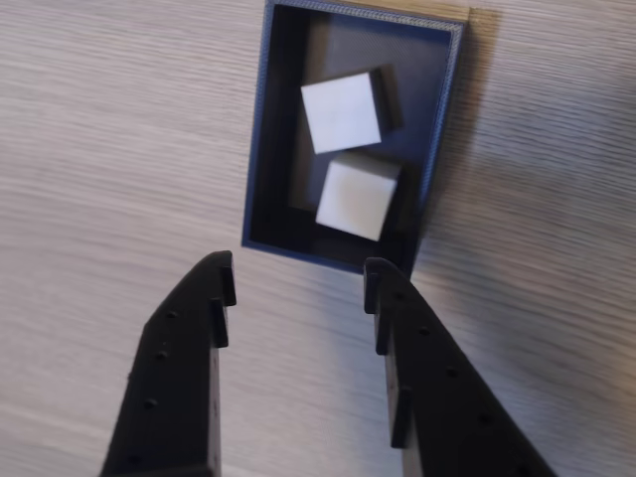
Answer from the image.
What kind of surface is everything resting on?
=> A light wood-grain surface
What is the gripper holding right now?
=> Nothing, its jaws are empty
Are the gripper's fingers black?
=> Yes, the gripper's fingers are black.
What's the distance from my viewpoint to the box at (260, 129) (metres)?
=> Approximately 0.154 m
